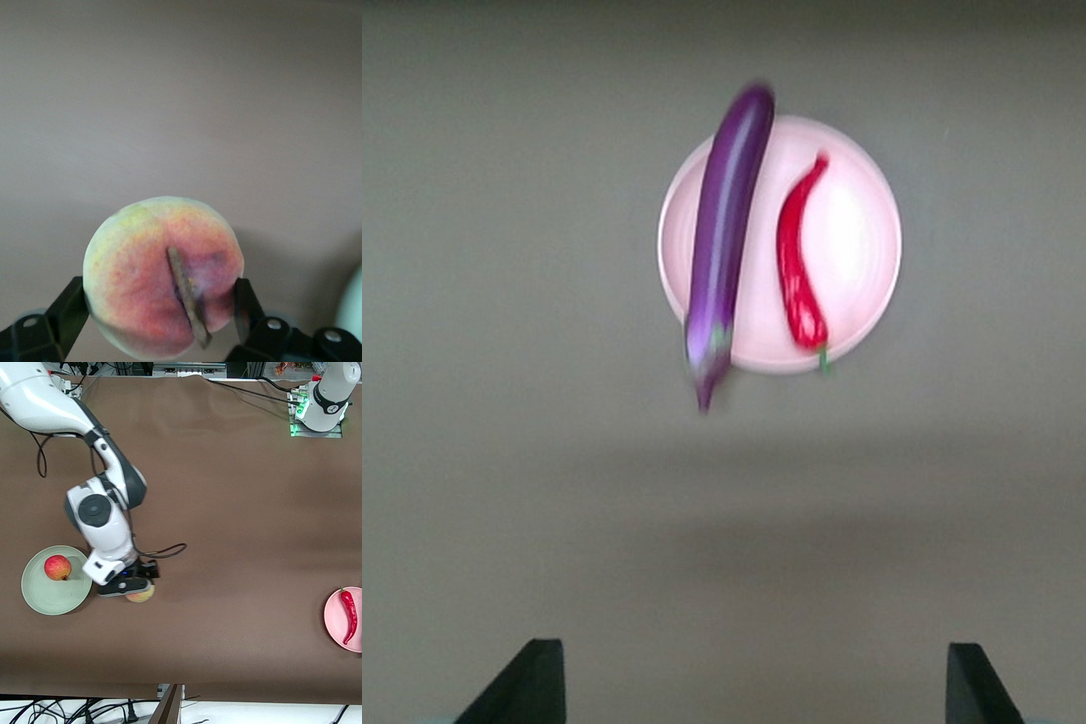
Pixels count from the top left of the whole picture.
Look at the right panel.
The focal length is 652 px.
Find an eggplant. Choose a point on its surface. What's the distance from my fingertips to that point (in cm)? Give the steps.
Where the fingertips would meet: pixel (758, 655), depth ~ 16.4 cm
Eggplant: pixel (726, 234), depth ~ 50.1 cm
Forward = object depth - fingertip depth = 50.1 - 16.4 = 33.7 cm
Right of the fingertips ~ -4.6 cm
Down from the fingertips ~ -19.8 cm
Straight-line distance = sqrt(forward**2 + right**2 + down**2) = sqrt(33.7**2 + (-4.6)**2 + (-19.8)**2) = 39.4 cm
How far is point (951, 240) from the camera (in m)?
0.55
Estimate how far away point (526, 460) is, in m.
0.57
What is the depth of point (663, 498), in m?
0.58
